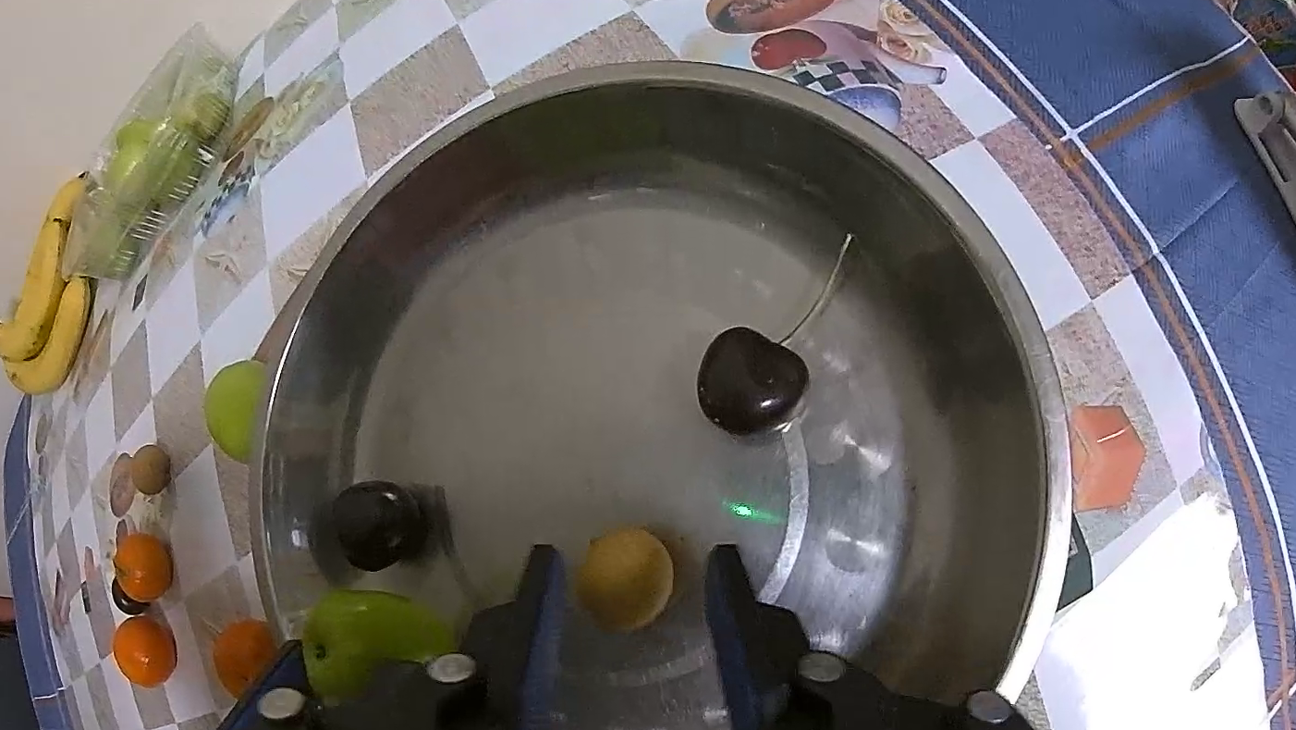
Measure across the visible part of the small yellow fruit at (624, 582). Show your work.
True span: about 2.7 cm
Opposite edges: (624, 527), (624, 631)
Span in the image = 631 - 527 = 104 px
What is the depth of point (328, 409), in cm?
18.0
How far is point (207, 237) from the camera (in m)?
0.252
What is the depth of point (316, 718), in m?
0.068
